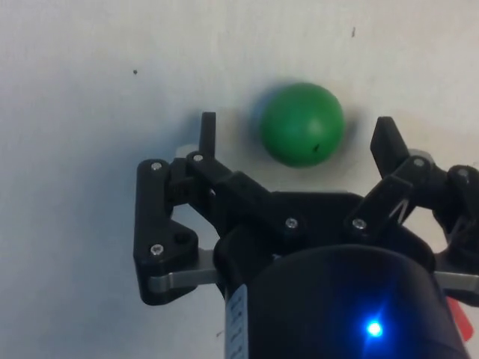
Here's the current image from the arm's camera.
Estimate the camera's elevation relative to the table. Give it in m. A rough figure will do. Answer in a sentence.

It's 0.24 m up.

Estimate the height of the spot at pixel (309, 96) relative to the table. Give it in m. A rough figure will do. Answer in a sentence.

It's 0.03 m up.

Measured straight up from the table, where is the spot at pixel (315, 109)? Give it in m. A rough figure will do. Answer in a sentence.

It's 0.03 m up.

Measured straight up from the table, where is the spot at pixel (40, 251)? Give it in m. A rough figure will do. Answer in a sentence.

Its height is 0.00 m.

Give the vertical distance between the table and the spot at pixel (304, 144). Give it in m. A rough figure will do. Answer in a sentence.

It's 0.04 m up.

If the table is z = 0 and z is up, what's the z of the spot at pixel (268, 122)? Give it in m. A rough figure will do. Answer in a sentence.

Its height is 0.03 m.

